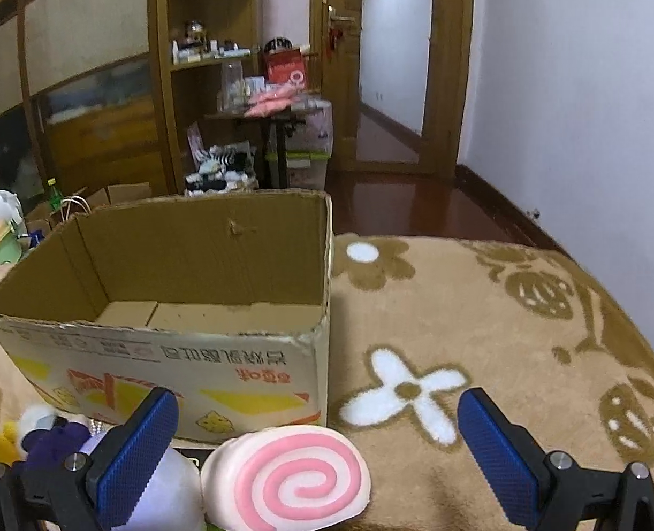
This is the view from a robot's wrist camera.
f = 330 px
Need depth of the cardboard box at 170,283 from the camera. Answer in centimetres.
29cm
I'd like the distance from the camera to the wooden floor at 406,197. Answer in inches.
67in
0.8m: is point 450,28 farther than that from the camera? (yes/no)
Yes
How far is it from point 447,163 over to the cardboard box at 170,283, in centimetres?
201cm
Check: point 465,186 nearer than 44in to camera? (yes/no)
No
